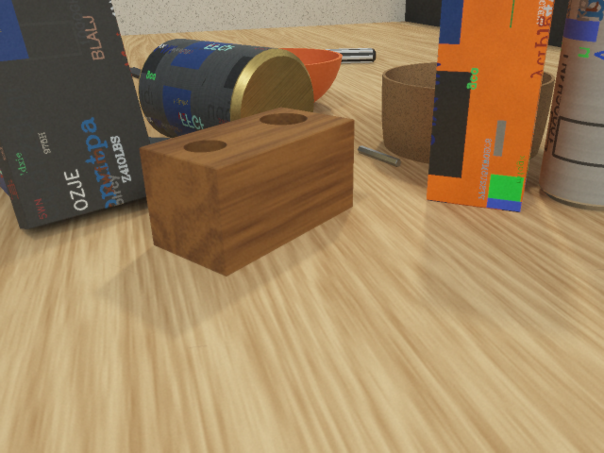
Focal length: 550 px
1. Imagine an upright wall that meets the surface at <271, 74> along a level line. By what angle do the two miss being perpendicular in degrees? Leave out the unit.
90
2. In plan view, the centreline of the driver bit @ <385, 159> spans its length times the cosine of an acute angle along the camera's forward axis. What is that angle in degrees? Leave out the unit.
33
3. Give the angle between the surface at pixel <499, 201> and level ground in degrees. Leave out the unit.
90
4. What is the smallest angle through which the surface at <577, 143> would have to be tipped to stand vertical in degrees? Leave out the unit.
0
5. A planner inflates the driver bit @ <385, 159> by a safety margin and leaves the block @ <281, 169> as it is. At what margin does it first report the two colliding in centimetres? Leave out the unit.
7.0
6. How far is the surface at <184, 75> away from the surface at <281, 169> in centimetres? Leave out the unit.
15.1
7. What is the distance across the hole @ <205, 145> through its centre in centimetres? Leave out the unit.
1.9
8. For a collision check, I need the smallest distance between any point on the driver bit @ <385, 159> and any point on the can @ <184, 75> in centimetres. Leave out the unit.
3.7
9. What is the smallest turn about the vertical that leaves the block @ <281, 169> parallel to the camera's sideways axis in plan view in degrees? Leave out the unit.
51
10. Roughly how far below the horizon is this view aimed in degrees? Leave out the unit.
25
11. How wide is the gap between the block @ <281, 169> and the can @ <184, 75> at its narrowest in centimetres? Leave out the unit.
3.1
